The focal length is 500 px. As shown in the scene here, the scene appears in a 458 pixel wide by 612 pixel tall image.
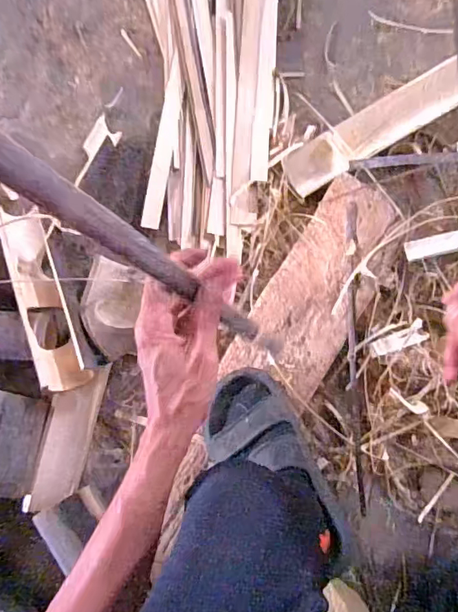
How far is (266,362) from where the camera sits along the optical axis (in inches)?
23.79

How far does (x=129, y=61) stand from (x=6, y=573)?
2.340ft

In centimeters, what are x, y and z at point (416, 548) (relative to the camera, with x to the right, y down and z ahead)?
(23.5, 30.5, 57.4)

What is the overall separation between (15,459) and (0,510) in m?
0.077

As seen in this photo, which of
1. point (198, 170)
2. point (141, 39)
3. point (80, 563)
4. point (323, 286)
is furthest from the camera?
point (141, 39)

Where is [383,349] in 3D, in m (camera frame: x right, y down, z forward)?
(0.193, 0.056, 0.594)

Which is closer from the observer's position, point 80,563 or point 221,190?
point 80,563

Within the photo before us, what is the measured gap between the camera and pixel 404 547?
0.577 meters

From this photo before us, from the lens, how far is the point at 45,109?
2.551ft

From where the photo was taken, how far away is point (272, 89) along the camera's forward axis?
0.681m

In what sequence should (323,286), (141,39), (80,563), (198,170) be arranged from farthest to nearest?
(141,39)
(198,170)
(323,286)
(80,563)

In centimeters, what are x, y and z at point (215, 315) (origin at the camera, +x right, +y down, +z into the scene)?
(-0.8, 1.0, 38.9)

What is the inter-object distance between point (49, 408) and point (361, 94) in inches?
23.06

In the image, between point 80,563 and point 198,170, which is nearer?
point 80,563

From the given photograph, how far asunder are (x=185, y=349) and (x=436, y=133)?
480mm

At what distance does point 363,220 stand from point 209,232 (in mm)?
198

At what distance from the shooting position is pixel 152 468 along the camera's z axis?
37.7 centimetres

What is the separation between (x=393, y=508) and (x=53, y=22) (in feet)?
2.717

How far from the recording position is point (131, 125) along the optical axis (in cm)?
74.3

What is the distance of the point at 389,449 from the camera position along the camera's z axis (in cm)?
59.3

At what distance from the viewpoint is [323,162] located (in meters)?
0.653

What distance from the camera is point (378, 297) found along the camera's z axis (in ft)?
1.983

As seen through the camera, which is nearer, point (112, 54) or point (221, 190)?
point (221, 190)
